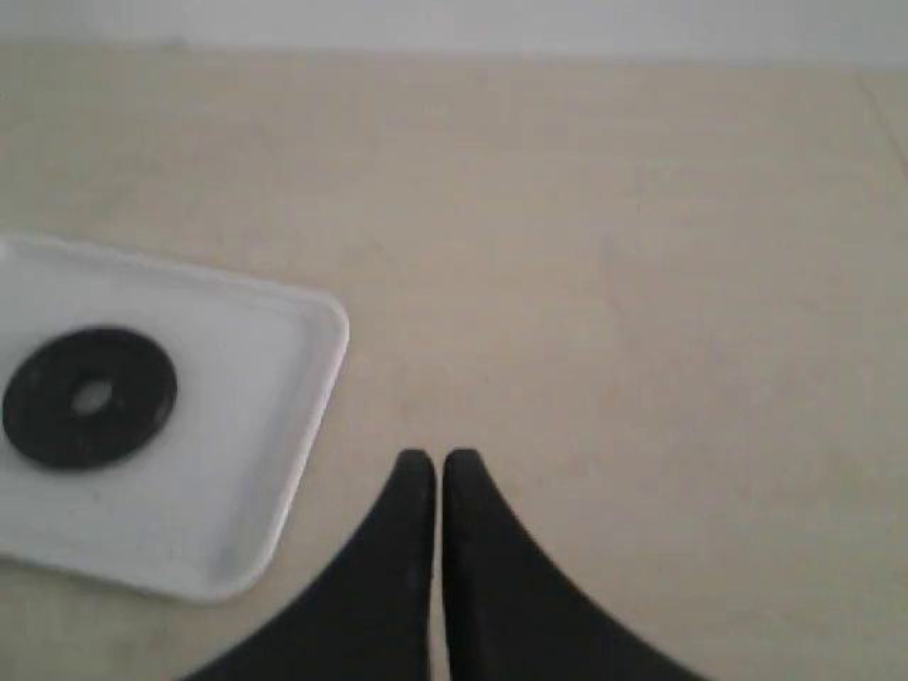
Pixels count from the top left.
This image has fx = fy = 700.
After a 96 millimetres push forward along its pointing axis, is the end effector still shy of the white tray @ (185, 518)? Yes or no?
yes

As viewed from the wrist camera, by how much is the white tray above or below the gripper's line? (in mm) No need to be exact. Just the number. Count up as positive.
-161

How far left/right must the TCP travel to sit in line with the white tray? (in mm) No need to be exact. Just the number. Count right as positive.
-138

